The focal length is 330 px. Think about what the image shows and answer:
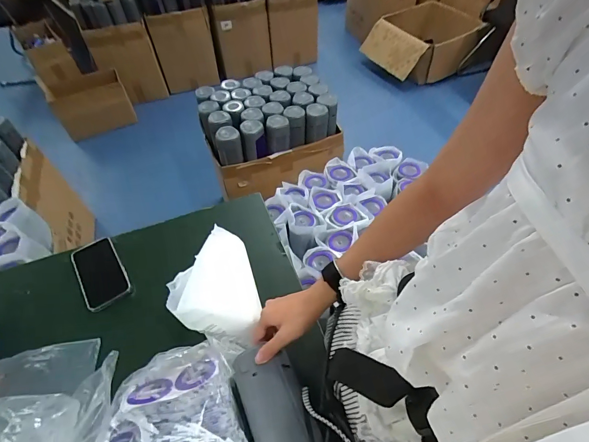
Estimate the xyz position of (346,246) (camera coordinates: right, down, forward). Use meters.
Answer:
(0.131, 0.063, 0.836)

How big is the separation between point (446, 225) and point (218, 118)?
1032 mm

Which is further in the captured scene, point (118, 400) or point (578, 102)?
point (118, 400)

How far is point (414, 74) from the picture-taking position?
2.50 metres

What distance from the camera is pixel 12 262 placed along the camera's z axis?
2.661 ft

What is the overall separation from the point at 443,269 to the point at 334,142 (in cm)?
115.9

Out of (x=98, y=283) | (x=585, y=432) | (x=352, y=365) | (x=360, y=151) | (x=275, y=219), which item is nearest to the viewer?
(x=585, y=432)

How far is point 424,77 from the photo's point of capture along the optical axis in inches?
99.34

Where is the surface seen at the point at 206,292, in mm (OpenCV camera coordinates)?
(-149, 122, 566)

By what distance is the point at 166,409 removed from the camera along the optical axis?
46.1cm

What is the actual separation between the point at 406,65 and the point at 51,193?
2.35m

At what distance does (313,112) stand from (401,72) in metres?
1.58

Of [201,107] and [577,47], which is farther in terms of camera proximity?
[201,107]

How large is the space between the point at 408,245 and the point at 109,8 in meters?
2.19

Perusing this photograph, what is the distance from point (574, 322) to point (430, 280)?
0.08 meters

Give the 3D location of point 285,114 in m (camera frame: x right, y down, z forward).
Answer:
(-0.032, -0.388, 1.212)

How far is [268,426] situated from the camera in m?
0.47

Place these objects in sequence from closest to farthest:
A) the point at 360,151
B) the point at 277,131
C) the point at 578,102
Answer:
1. the point at 578,102
2. the point at 360,151
3. the point at 277,131

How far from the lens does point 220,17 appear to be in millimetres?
2361

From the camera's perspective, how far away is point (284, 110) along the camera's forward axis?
122.0 cm

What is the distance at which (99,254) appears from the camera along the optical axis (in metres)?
0.69

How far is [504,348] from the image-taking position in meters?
0.18

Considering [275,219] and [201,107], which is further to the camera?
[201,107]
